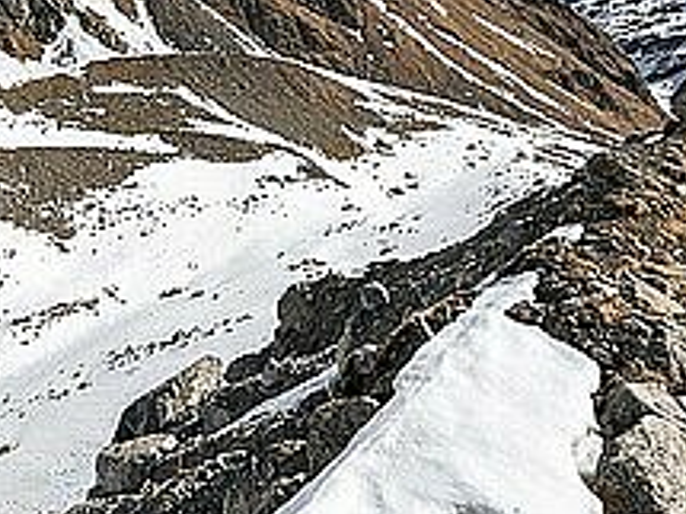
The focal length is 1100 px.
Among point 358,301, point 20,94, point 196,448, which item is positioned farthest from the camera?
point 20,94

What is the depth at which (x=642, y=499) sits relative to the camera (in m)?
9.53

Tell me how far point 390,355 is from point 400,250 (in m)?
34.4

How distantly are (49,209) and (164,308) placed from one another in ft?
56.7

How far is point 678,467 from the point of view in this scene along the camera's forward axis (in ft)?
32.4

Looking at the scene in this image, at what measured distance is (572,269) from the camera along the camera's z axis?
12.6 metres

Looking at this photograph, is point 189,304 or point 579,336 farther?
point 189,304

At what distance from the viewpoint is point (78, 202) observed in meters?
59.5

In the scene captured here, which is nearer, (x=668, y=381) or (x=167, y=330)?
(x=668, y=381)

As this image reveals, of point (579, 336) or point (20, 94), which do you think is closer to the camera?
point (579, 336)

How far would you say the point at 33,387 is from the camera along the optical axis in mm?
34102

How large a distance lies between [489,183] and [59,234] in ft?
78.2

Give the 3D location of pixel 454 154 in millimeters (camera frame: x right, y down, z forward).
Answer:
(7702, -7473, 82264)

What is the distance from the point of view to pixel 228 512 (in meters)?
10.3

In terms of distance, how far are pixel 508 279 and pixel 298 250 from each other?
3783 cm

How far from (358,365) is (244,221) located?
47063mm

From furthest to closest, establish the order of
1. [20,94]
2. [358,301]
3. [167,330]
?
[20,94] > [167,330] > [358,301]

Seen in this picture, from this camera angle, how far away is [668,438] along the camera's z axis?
1011 centimetres

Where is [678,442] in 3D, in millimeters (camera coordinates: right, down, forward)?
(2684, 1495, 10153)

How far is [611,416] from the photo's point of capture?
1046cm

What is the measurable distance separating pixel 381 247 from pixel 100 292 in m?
12.3

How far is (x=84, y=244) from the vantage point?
54.8 metres

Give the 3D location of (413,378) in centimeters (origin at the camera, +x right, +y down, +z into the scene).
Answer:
(58, 107, 1042)
